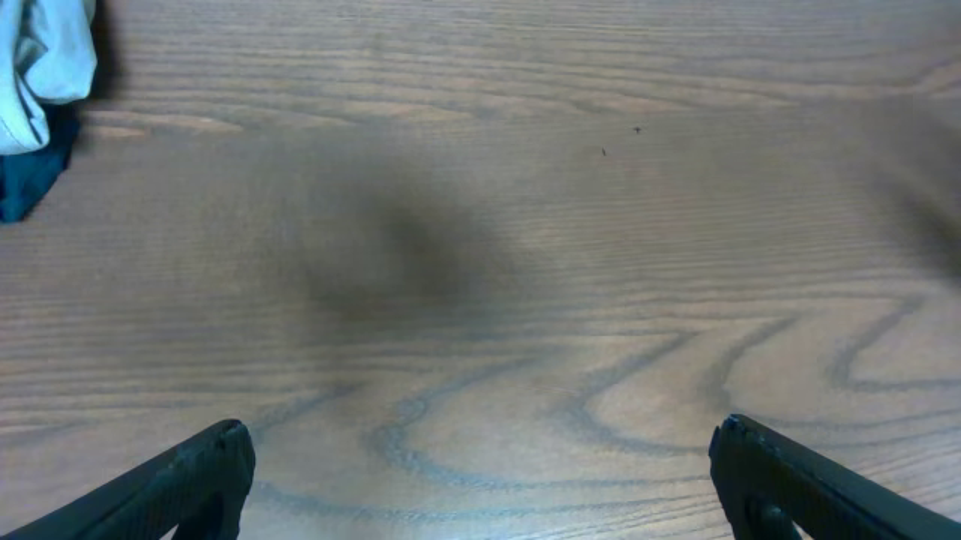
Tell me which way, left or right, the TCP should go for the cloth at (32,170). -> left
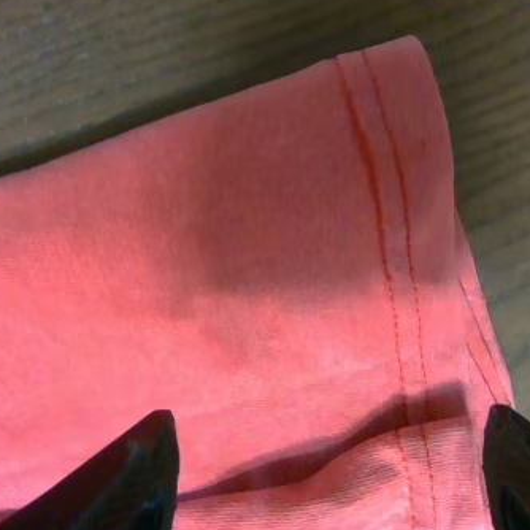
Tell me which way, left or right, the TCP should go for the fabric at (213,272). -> left
